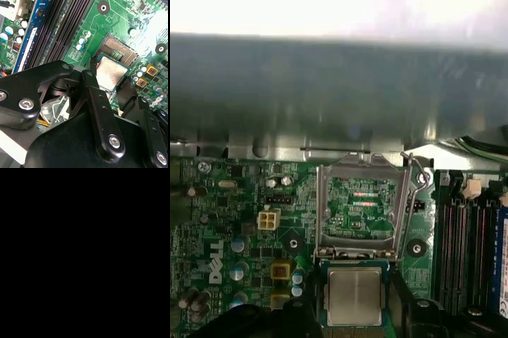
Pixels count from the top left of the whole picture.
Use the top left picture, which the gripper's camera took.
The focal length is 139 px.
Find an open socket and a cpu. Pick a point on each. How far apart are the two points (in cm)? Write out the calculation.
Open socket: at (119, 48), depth: about 15.4 cm
Cpu: at (110, 71), depth: about 15.5 cm
Difference across the image: about 2.7 cm
Depth difference = 15.5 - 15.4 = 0.1 cm
Straight-line distance = sqrt(difference across the image^2 + depth difference^2) = sqrt(2.7^2 + 0.1^2) = 2.7 cm
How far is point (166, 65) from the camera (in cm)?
15.5
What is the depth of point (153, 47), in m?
0.154
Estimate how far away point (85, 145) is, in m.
0.061
